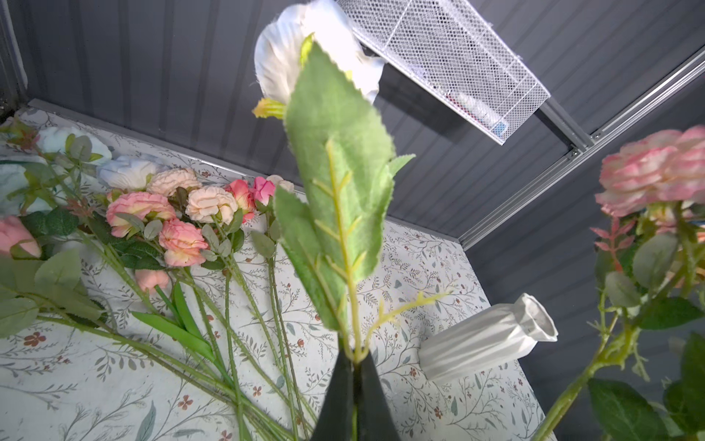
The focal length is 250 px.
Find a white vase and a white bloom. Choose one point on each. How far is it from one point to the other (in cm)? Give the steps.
White vase: pixel (495, 336), depth ≈ 39.9 cm
White bloom: pixel (126, 173), depth ≈ 37.0 cm
Offset across the image ≈ 62.0 cm
Depth offset = 39.9 - 37.0 = 2.9 cm
Total distance = sqrt(offset across the image^2 + depth offset^2) = sqrt(62.0^2 + 2.9^2) = 62.1 cm
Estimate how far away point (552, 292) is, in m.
0.715
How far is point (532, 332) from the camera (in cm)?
36.9
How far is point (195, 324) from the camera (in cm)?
33.4
